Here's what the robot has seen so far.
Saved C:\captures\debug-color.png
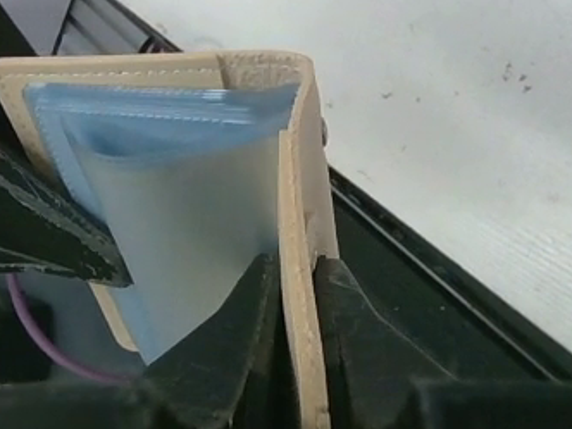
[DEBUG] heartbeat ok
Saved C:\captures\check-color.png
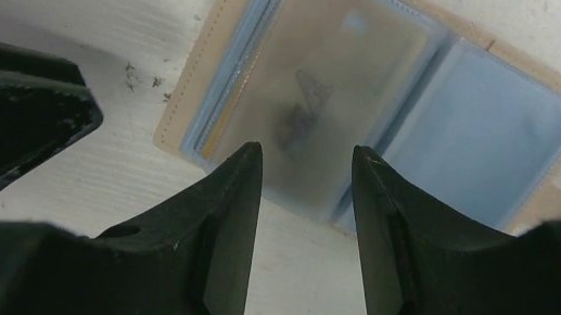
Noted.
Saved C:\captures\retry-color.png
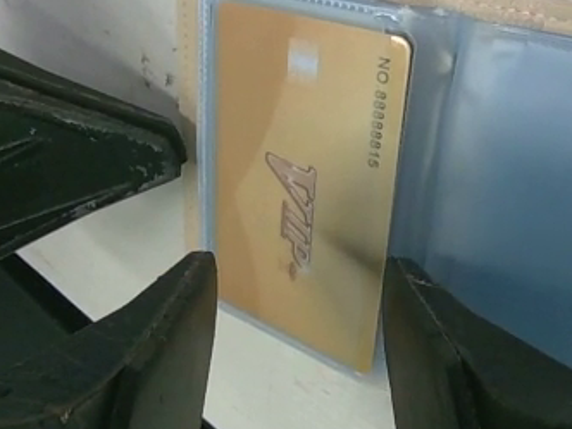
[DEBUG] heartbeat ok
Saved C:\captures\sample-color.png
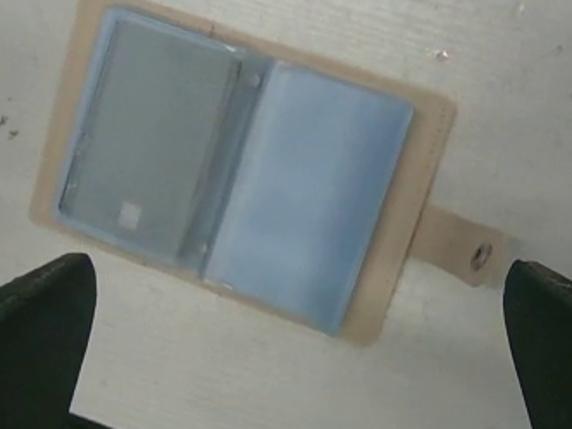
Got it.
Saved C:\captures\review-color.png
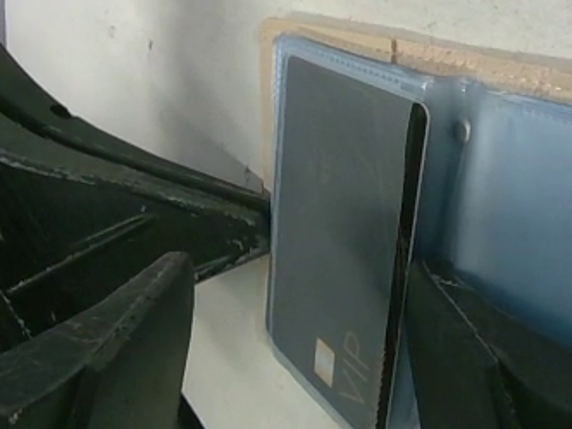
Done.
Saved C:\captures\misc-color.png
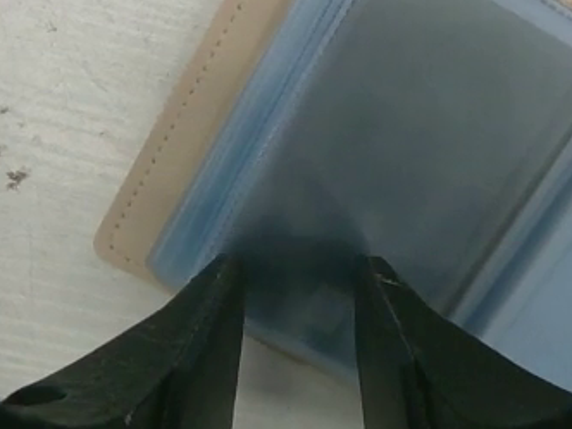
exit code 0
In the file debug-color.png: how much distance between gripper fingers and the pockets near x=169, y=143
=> The gap between the jaw tips and the pockets near x=169, y=143 is about 39 mm.
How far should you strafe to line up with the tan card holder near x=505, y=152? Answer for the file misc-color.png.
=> To be in line with the tan card holder near x=505, y=152, the fingertips should slide 44 mm right.
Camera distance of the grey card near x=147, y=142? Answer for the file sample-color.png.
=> The grey card near x=147, y=142 lies at roughly 282 mm from the camera.
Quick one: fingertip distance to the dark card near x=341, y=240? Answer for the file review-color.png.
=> The straight-line distance between the gripper tips and the dark card near x=341, y=240 is 17 mm.
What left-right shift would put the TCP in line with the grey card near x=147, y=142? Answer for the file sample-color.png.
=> Seen from the wrist camera, the grey card near x=147, y=142 is offset from the fingertips by 65 mm left.
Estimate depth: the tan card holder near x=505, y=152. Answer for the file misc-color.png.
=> Looking through the camera, the tan card holder near x=505, y=152 is about 144 mm away.
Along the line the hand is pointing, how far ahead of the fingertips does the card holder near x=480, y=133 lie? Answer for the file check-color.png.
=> Along where the gripper points, the separation between its tips and the card holder near x=480, y=133 is 17 mm.
